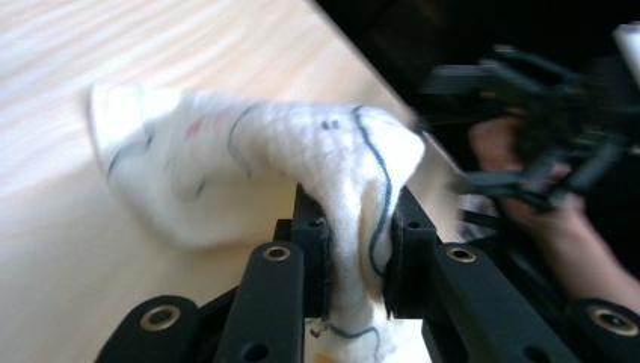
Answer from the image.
Question: Along the viewing direction, how far away is point column 568, row 174 in centimetres? Reply in plain English.
Answer: The range from the camera to point column 568, row 174 is 22.7cm.

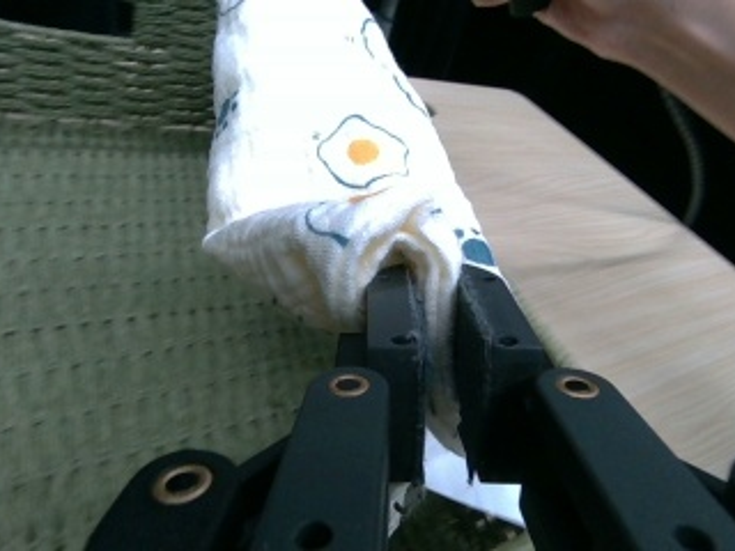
Question: Along the viewing direction, how far away is point column 161, row 278 in centimetres? Reply in plain English.
Answer: The range from the camera to point column 161, row 278 is 29.2cm.

